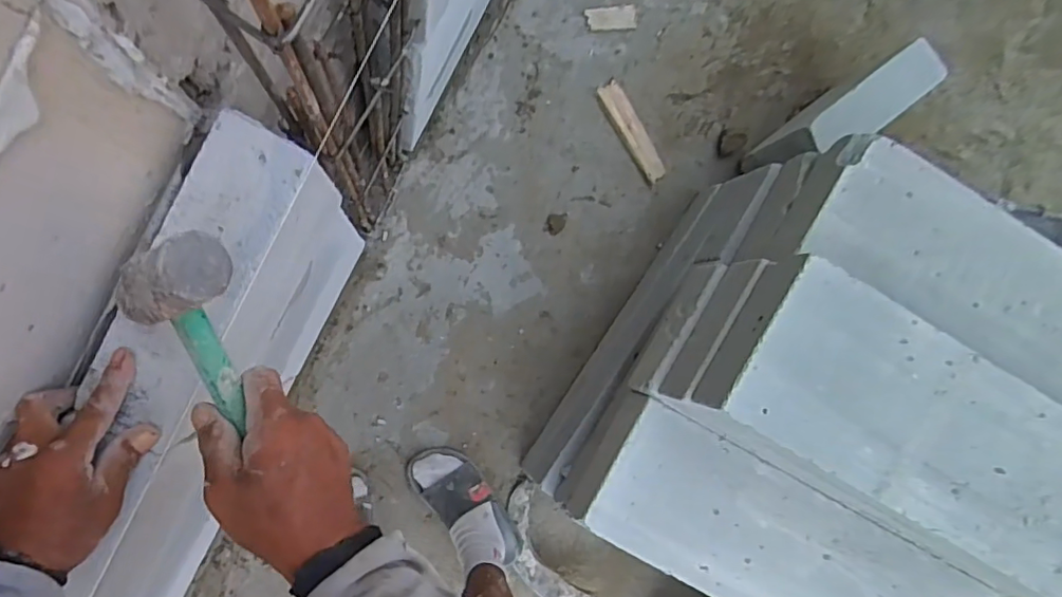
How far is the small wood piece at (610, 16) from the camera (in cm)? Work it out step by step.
Edges: (585, 22), (637, 16)
Actual size ≈ 9.1 cm
Apparent size = √((637 - 585)² + (22 - 16)²) = 52 px
Focal length ≈ 600 px
Distance from the camera = focal length · actual size / apparent size = 600 · 9.1 / 52 = 105.0 cm
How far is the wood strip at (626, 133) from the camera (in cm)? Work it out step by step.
Edges: (604, 84), (658, 180)
Actual size ≈ 19.6 cm
Apparent size = √((658 - 604)² + (180 - 84)²) = 110 px
Distance from the camera = focal length · actual size / apparent size = 600 · 19.6 / 110 = 106.9 cm
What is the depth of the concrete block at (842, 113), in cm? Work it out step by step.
Edges: (742, 172), (939, 56)
Actual size ≈ 37.8 cm
Apparent size = √((939 - 742)² + (172 - 56)²) = 229 px
Distance from the camera = focal length · actual size / apparent size = 600 · 37.8 / 229 = 99.0 cm
